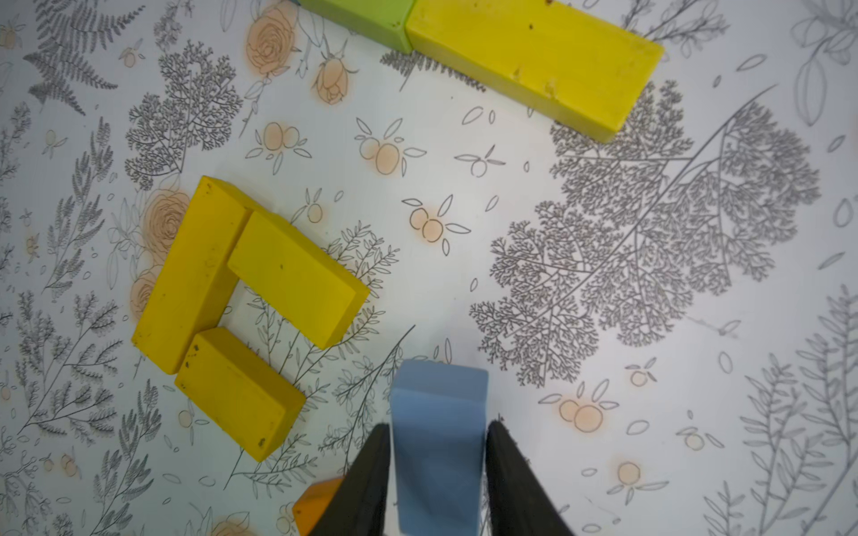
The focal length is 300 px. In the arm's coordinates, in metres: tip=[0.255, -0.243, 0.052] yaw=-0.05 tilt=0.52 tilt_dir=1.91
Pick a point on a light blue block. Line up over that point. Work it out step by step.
Light blue block: pixel (438, 399)
Where the gripper would land: (433, 437)
Offset right in the image ≈ 0.004 m
Offset up in the image ≈ 0.017 m
Image right, in the arm's axes = (cos(yaw), sin(yaw)) = (cos(-0.05), sin(-0.05)) = (0.999, -0.050)
Image up, in the arm's axes = (-sin(yaw), cos(yaw)) = (0.050, 0.999)
Move = offset right × image right + offset up × image up = 0.004 × (0.999, -0.050) + 0.017 × (0.050, 0.999) = (0.005, 0.017) m
Target = tip + move = (0.255, -0.243) + (0.005, 0.017) = (0.260, -0.226) m
Length of the move = √(0.005² + 0.017²) = 0.018 m
Lined up before moving (within 0.02 m)? 0.018 < 0.02, so yes
